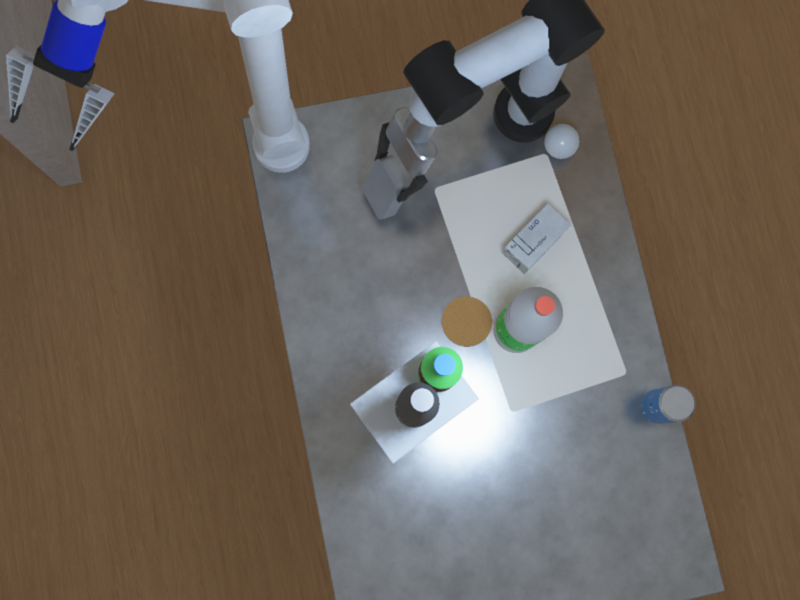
- checking depth order, the ball near x=561, y=141 or the spot at x=61, y=135 nearer the camera?
- the ball near x=561, y=141
- checking depth order, the tray near x=385, y=186 or the spot at x=655, y=243 nearer the camera?
- the tray near x=385, y=186
- checking depth order, the spot at x=511, y=350 or the spot at x=441, y=26 nearer the camera?
- the spot at x=511, y=350
- checking depth order, the spot at x=355, y=83 or the spot at x=519, y=338 nearer the camera?
- the spot at x=519, y=338
- camera to the box near x=535, y=238 distance pls
Round it. Spell it out.
- one hundred eighty-three centimetres
